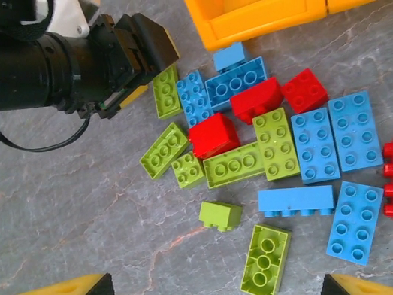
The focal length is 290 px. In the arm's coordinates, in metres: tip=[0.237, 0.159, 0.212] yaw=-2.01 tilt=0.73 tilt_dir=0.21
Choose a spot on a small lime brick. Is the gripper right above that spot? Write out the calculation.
Small lime brick: pixel (220, 215)
Where the gripper would land: (320, 235)
Offset right in the image ~ -0.085 m
Offset up in the image ~ 0.018 m
Image right, in the arm's axes = (cos(yaw), sin(yaw)) = (cos(-2.01), sin(-2.01)) = (-0.425, -0.905)
Image up, in the arm's axes = (-sin(yaw), cos(yaw)) = (0.905, -0.425)
Move = offset right * image right + offset up * image up = -0.085 * (-0.425, -0.905) + 0.018 * (0.905, -0.425) = (0.052, 0.069) m
Target = tip + move = (0.237, 0.159) + (0.052, 0.069) = (0.289, 0.228) m
Distance to move = sqrt(0.052**2 + 0.069**2) = 0.086 m
Lined up (within 0.02 m)? 0.086 >= 0.02, so no
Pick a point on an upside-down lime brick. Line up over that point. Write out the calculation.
Upside-down lime brick: pixel (265, 262)
Where the gripper would land: (320, 235)
Offset right in the image ~ -0.048 m
Offset up in the image ~ -0.026 m
Image right, in the arm's axes = (cos(yaw), sin(yaw)) = (cos(-2.01), sin(-2.01)) = (-0.425, -0.905)
Image up, in the arm's axes = (-sin(yaw), cos(yaw)) = (0.905, -0.425)
Move = offset right * image right + offset up * image up = -0.048 * (-0.425, -0.905) + (-0.026) * (0.905, -0.425) = (-0.003, 0.054) m
Target = tip + move = (0.237, 0.159) + (-0.003, 0.054) = (0.234, 0.213) m
Distance to move = sqrt((-0.003)**2 + 0.054**2) = 0.054 m
Lined up to begin with (within 0.02 m)? 0.054 >= 0.02, so no
